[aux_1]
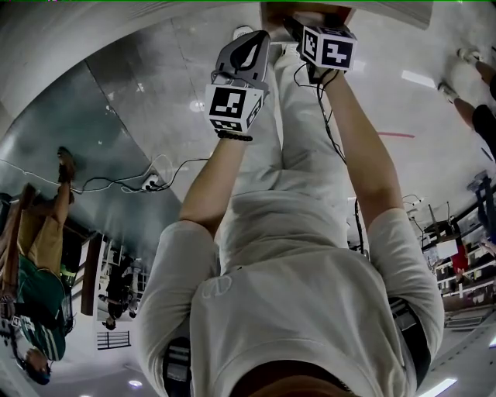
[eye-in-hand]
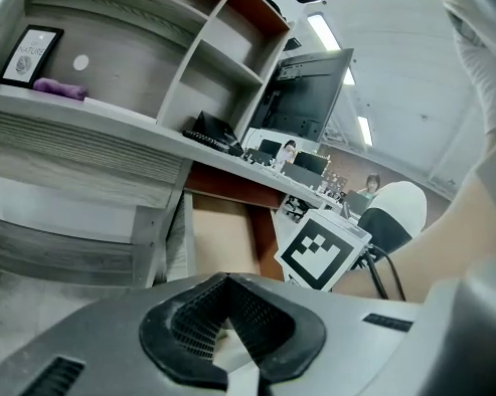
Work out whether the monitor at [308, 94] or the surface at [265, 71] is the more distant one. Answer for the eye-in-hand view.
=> the monitor at [308, 94]
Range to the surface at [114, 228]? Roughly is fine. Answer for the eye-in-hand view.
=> 358 millimeters
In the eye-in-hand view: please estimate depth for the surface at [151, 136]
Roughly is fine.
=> 87 millimeters
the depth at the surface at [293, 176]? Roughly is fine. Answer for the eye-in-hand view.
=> 2634 millimeters
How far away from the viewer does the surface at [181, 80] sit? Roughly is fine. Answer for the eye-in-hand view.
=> 396 millimeters
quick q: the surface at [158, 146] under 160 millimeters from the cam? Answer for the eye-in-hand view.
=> yes
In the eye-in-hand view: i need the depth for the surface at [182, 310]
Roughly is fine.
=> 60 millimeters
